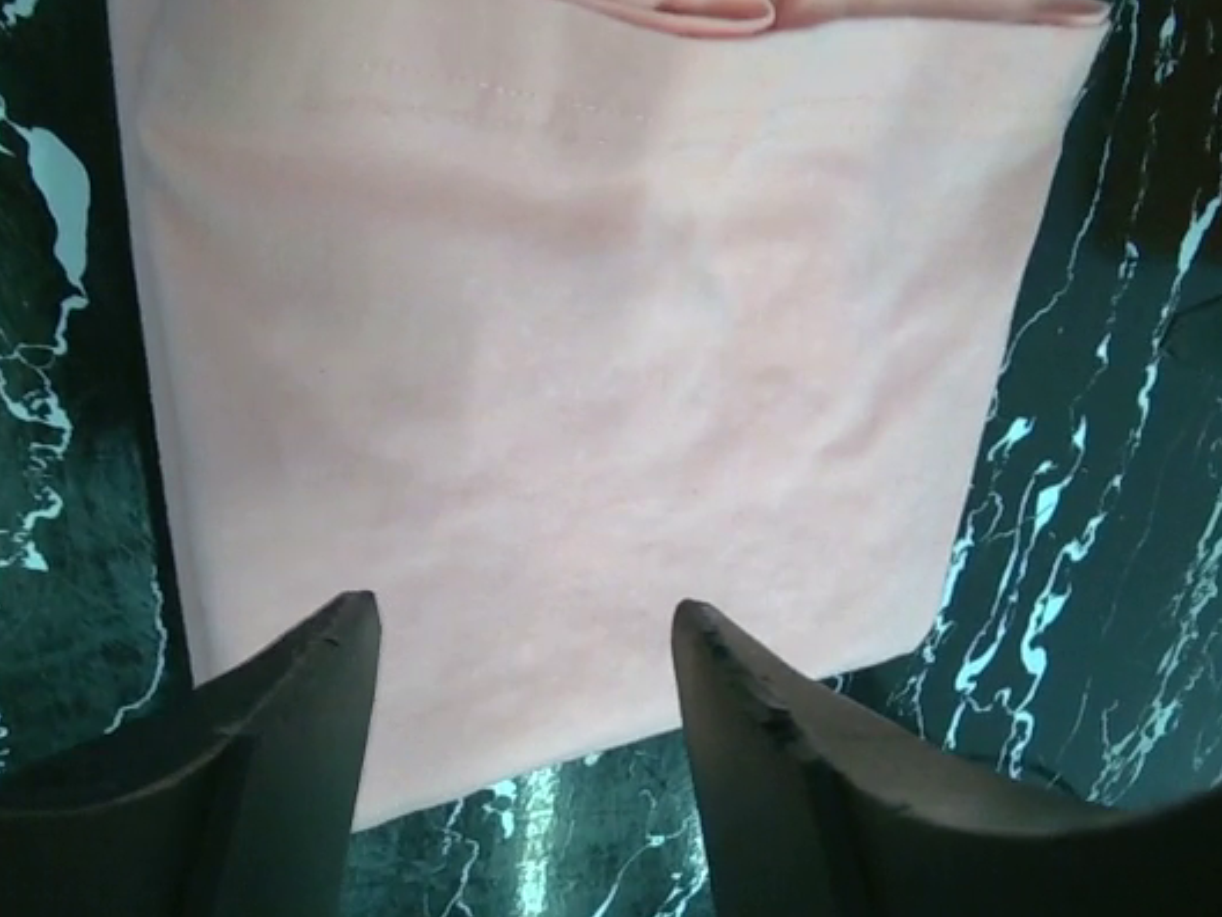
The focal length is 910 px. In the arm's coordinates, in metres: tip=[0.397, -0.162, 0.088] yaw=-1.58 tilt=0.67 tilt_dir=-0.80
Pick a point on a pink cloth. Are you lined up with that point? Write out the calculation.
Pink cloth: at (577, 269)
Where the gripper would land if lowered straight down: (403, 501)
Error right in the image ~ 0.044 m
Error up in the image ~ 0.046 m
Image right, in the arm's axes = (cos(yaw), sin(yaw)) = (cos(-1.58), sin(-1.58)) = (-0.009, -1.000)
Image up, in the arm's axes = (-sin(yaw), cos(yaw)) = (1.000, -0.009)
Move = error right * image right + error up * image up = 0.044 * (-0.009, -1.000) + 0.046 * (1.000, -0.009) = (0.046, -0.044) m
Goal = tip + move = (0.397, -0.162) + (0.046, -0.044) = (0.443, -0.206) m
Distance to move = sqrt(0.046**2 + (-0.044)**2) = 0.064 m
Lined up (within 0.02 m)? 0.064 >= 0.02, so no
